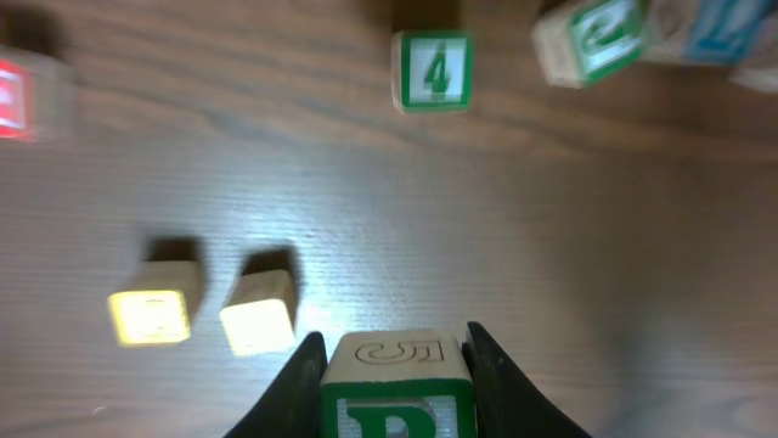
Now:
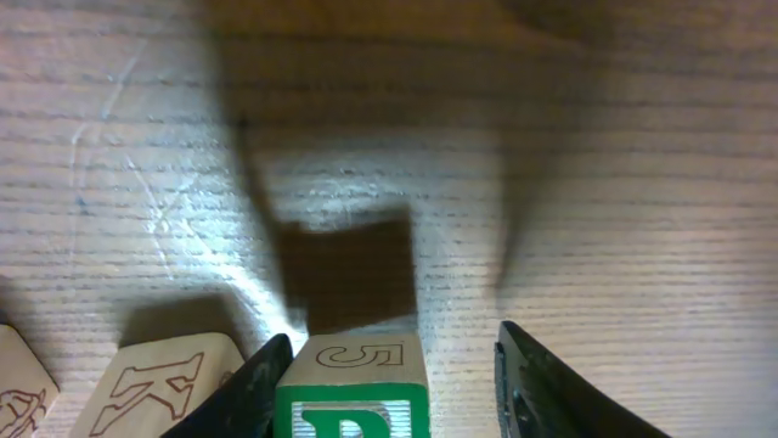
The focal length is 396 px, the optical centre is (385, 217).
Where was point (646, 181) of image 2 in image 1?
[465, 200]
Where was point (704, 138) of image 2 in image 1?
[484, 182]
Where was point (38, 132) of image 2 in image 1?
[234, 177]
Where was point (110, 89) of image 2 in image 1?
[262, 163]
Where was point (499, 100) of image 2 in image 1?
[399, 167]
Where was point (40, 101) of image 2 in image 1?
[238, 167]
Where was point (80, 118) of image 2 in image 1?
[250, 173]
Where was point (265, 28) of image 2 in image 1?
[317, 144]
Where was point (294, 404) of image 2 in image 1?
moved
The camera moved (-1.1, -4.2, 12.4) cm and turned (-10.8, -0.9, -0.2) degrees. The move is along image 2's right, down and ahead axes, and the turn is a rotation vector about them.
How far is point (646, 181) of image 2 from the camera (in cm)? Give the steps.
Match in image 1: (465, 200)
Lens distortion: small
Without the rotation = (465, 200) rotated by (10.8, 0.9, 0.2) degrees = (474, 124)
Disparity in x = 474 - 646 = -172 px
Pixels from centre = 474 - 385 = 89 px
Depth = (focal length * move right - pixels from centre * move ahead) / disparity = (396 * (-1.1) - 89 * 12.4) / (-172) = (-435.6 - 1103.6) / (-172) = -1539.2 / (-172) = 8.9 cm
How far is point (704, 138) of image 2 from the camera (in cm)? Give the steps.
Match in image 1: (484, 182)
Lens distortion: small
Without the rotation = (484, 182) rotated by (10.8, 0.9, 0.2) degrees = (495, 105)
Disparity in x = 495 - 704 = -209 px
Pixels from centre = 495 - 385 = 110 px
Depth = (focal length * move right - pixels from centre * move ahead) / disparity = (396 * (-1.1) - 110 * 12.4) / (-209) = (-435.6 - 1364) / (-209) = -1799.6 / (-209) = 8.6 cm
